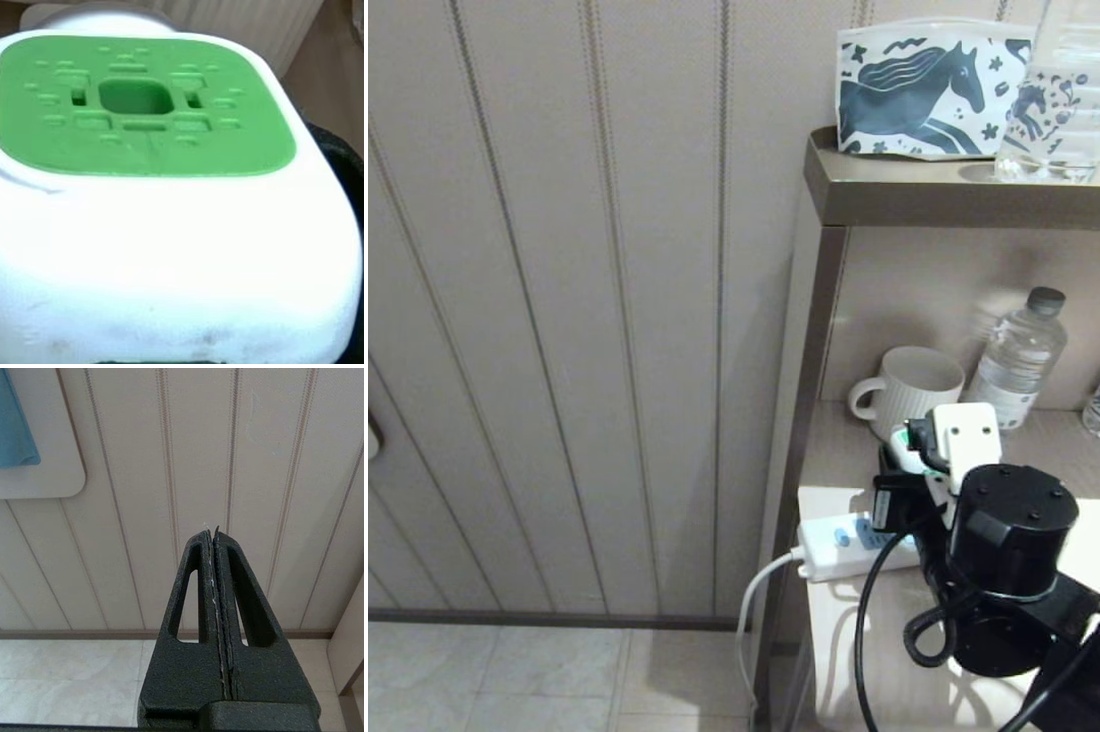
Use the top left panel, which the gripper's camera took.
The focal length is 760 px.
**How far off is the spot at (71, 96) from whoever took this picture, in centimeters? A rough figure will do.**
9 cm

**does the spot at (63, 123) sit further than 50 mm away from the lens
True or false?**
true

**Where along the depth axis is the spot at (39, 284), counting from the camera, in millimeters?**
77 mm

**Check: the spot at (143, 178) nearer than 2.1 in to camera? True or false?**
false

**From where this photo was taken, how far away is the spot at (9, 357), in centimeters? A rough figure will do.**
8 cm

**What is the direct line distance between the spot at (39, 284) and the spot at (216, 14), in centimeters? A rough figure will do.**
16 cm

